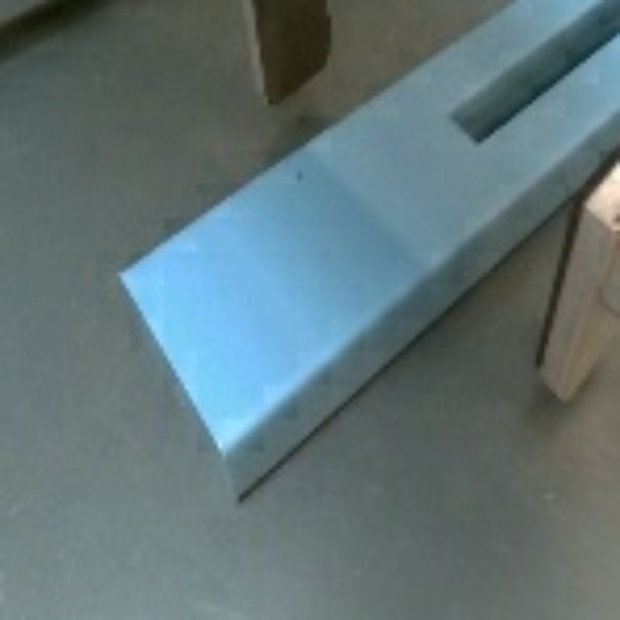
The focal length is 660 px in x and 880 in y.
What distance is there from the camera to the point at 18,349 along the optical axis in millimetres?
146

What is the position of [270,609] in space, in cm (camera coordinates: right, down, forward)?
(-0.7, 3.9, 11.5)

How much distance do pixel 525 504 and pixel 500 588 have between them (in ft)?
0.045

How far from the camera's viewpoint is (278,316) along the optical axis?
0.126 meters

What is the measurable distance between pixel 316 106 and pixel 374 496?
87 millimetres

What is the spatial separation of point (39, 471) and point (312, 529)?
2.12 inches

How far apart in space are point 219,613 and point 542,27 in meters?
0.130

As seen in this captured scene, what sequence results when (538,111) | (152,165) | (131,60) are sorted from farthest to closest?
(131,60) > (152,165) > (538,111)

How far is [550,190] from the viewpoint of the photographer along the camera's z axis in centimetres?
14.4

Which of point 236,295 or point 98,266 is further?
point 98,266

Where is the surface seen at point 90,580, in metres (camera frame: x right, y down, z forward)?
(-0.039, 0.036, 0.121)

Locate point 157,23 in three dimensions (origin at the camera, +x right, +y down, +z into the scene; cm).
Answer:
(-4.4, -6.4, 19.9)

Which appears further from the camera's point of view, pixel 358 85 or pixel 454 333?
pixel 358 85

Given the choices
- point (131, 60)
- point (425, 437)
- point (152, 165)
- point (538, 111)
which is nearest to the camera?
point (425, 437)

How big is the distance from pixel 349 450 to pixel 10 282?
3.29 inches

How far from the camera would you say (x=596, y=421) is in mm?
126

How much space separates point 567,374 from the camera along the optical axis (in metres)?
0.122

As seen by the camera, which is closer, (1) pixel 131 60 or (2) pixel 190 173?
(2) pixel 190 173

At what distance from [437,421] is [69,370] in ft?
0.253

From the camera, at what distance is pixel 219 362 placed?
4.81 inches

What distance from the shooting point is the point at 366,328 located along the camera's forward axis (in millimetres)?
124

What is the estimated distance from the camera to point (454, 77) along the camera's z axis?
0.156m

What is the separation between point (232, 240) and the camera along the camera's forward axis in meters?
0.136
